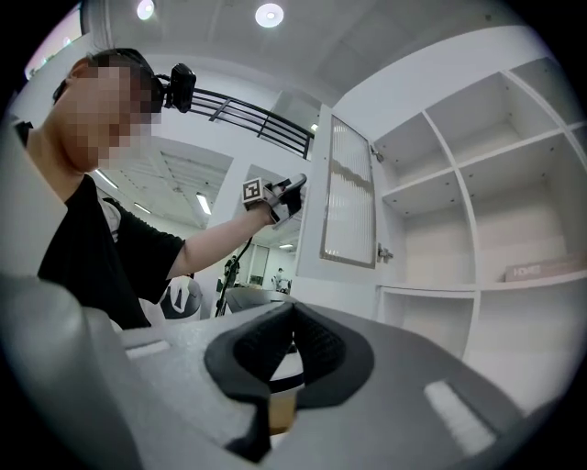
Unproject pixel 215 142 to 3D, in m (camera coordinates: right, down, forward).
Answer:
(-0.925, -1.069, 1.320)

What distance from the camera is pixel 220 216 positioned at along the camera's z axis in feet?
4.095

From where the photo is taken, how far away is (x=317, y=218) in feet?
1.053

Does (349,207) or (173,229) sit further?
(173,229)

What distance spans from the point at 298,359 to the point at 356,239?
74.8cm

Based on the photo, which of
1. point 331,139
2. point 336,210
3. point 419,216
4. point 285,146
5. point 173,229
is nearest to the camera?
point 336,210

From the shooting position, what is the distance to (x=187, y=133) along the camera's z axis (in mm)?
1186

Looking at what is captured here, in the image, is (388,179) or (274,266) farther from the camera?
(274,266)

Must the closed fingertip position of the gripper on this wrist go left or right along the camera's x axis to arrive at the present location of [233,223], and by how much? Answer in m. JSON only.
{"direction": "left", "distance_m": 0.163}

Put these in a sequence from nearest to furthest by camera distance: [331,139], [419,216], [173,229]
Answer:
[331,139] → [419,216] → [173,229]

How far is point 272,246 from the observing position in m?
4.546

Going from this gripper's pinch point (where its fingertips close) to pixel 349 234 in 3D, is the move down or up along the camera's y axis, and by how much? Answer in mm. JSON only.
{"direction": "up", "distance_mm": 51}

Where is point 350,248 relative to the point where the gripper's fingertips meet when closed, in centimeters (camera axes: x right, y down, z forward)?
(15.7, -1.5, 24.2)

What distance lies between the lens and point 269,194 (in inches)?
14.16

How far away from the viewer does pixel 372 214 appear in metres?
0.420

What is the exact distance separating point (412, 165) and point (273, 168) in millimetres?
1429

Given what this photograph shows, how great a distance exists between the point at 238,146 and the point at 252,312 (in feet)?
6.088

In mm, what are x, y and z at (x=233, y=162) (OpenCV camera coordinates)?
(-680, -798, 1383)

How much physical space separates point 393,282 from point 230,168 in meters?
1.668

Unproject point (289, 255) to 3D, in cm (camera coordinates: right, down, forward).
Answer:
(-16.0, 75.4, 473.7)

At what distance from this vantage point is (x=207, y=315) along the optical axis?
3.383ft

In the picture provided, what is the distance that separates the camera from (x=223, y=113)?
163.8 cm

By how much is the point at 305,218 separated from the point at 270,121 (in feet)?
8.276

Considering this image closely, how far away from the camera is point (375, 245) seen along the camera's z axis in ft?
1.307

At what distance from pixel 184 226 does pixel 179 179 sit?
2561 millimetres

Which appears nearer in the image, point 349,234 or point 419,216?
point 349,234

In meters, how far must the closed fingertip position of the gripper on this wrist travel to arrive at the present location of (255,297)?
0.778
